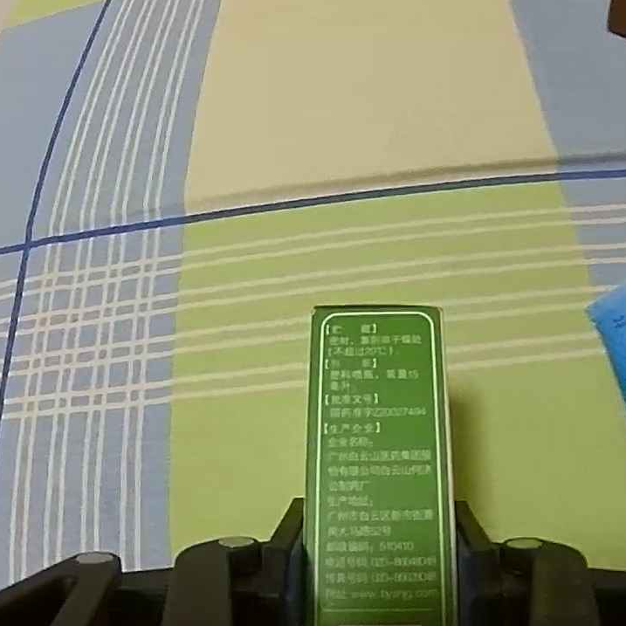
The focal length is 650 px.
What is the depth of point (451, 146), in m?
0.246
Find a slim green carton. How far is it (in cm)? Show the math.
Position in the image: (379, 537)
Edges: (306, 498), (450, 498)
Size in pixels = 450 - 306 = 144 px
True size ≈ 2.8 cm
Depth = focal length * true size / size in pixels = 650 * 2.8 / 144 = 12.6 cm
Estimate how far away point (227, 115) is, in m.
0.261
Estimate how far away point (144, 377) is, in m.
0.214
